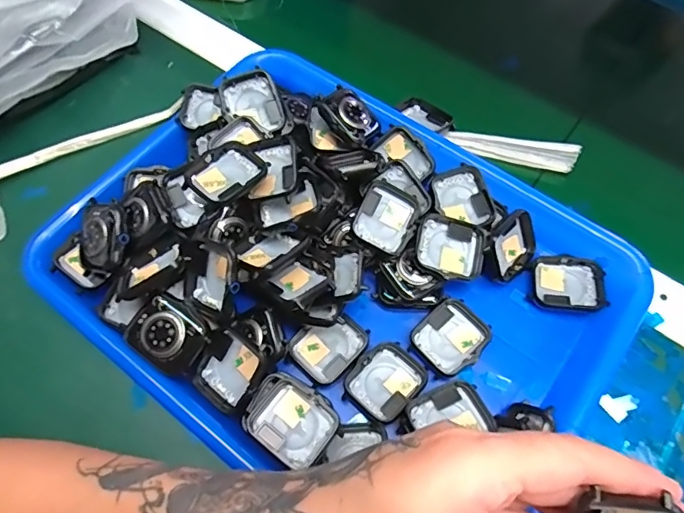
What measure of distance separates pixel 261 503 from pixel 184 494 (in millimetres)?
32

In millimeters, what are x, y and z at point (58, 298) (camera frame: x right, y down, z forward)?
(-169, 25, 289)

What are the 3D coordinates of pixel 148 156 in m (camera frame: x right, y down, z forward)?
(-0.137, -0.070, 0.342)

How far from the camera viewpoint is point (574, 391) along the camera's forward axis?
10.85 inches

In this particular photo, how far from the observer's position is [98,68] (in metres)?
0.406

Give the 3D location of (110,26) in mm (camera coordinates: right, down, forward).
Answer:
(-186, -186, 391)

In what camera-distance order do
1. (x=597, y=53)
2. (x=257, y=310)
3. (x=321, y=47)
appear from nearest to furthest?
(x=257, y=310) < (x=597, y=53) < (x=321, y=47)

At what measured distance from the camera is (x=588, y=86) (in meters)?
1.103

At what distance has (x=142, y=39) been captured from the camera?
0.409 metres

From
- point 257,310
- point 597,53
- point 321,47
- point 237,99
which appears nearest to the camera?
point 257,310

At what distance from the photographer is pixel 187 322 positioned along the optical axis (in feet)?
0.895

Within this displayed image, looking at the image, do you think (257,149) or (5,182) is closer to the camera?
(257,149)

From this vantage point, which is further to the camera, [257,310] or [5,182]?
[5,182]

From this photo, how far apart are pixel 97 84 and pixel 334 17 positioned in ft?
6.745

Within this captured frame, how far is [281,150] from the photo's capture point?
0.311 m

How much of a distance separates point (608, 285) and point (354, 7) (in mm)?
2256

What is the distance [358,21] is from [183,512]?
2435mm

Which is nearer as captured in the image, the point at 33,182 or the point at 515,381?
the point at 515,381

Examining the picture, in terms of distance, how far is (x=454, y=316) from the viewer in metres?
0.311

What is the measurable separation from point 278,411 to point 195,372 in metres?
0.053

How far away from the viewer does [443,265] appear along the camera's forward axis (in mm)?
307

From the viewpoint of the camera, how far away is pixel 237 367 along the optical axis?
0.281 meters

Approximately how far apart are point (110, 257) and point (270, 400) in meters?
0.131
